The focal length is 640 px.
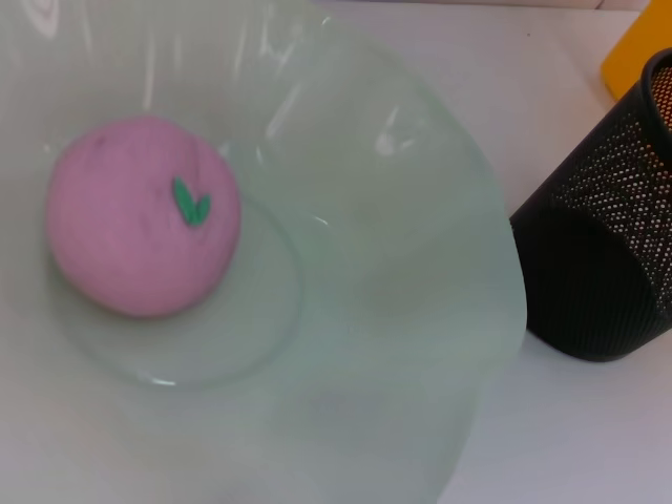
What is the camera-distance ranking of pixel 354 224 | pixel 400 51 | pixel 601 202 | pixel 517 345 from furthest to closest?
pixel 400 51 > pixel 354 224 > pixel 601 202 > pixel 517 345

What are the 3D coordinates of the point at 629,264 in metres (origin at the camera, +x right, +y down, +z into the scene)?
(0.110, 0.003, 0.236)

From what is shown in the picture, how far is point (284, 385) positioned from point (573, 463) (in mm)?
119

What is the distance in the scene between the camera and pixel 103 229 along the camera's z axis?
19.6cm

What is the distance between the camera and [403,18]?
0.372 m

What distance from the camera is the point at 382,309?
246mm

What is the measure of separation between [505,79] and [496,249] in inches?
7.19

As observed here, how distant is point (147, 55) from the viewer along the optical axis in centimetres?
25.5

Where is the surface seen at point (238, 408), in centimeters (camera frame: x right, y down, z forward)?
(-3.1, 5.2, 21.8)

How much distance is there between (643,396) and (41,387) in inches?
9.44

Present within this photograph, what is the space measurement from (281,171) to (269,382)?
0.094m

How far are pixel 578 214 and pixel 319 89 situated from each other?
11.4 centimetres

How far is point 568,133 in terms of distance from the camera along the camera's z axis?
1.191 ft

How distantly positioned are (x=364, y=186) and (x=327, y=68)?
0.168 ft

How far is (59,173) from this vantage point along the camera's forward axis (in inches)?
8.04

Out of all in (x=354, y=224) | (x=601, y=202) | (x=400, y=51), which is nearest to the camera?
(x=601, y=202)

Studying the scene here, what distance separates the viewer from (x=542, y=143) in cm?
35.1

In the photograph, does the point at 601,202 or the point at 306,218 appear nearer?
the point at 601,202

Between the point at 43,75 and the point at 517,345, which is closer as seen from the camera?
the point at 517,345

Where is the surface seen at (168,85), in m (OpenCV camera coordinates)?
(-0.065, -0.069, 0.262)

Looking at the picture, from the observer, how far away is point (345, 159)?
268 millimetres

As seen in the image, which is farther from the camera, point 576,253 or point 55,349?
point 576,253

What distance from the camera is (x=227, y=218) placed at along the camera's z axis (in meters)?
0.225
